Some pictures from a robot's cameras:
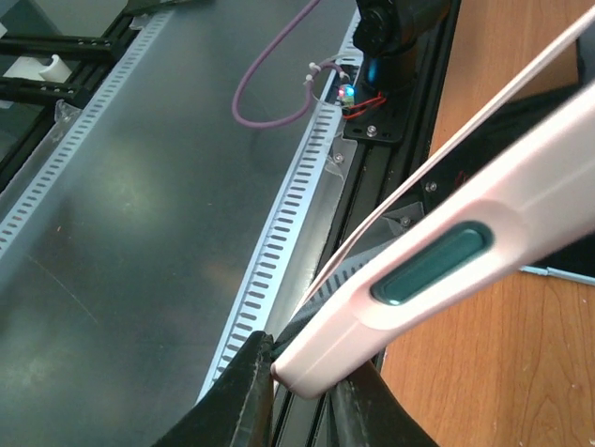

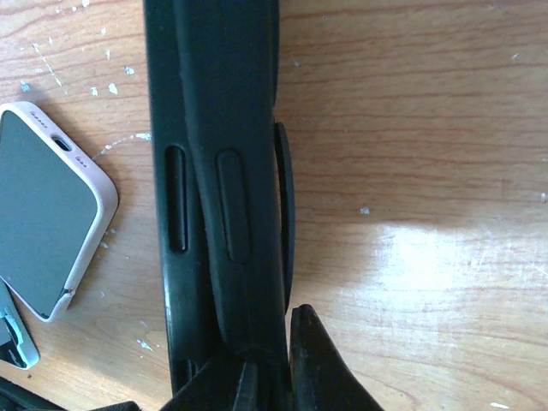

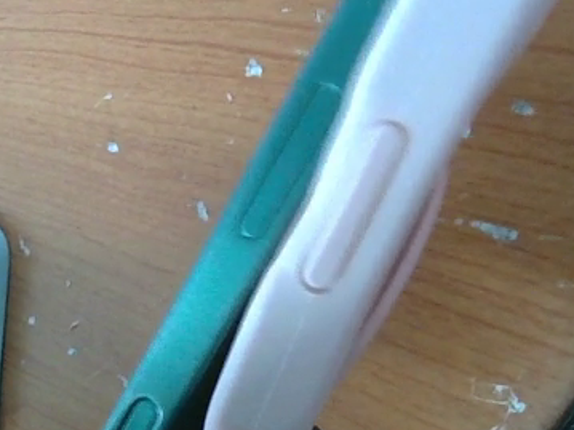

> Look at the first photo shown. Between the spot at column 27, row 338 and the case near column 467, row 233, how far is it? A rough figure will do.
It comes to 0.51 meters.
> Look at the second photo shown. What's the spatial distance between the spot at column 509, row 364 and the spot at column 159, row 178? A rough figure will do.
Roughly 0.13 meters in a straight line.
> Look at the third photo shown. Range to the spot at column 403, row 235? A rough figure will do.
I'd estimate 0.06 meters.
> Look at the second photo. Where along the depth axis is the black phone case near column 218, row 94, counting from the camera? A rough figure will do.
I'd say 0.05 meters.
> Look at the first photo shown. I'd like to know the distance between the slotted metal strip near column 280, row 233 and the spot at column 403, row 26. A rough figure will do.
Looks like 0.24 meters.
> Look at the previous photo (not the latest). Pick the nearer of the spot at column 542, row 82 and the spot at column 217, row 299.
Closer: the spot at column 217, row 299
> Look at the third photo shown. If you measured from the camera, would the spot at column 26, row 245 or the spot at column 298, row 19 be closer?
The spot at column 298, row 19 is nearer the lens.
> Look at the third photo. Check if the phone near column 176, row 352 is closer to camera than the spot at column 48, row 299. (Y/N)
Y
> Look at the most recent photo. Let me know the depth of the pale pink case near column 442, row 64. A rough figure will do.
0.06 meters or so.
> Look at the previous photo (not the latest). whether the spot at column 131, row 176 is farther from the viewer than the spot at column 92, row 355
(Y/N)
N
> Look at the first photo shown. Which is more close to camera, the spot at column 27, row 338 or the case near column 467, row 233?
Pretty sure it's the case near column 467, row 233.
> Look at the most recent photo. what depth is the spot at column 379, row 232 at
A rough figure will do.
Approximately 0.06 meters.
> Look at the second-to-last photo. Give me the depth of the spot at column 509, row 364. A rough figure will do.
Maybe 0.11 meters.
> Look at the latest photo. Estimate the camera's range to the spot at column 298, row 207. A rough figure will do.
Roughly 0.07 meters from the viewpoint.
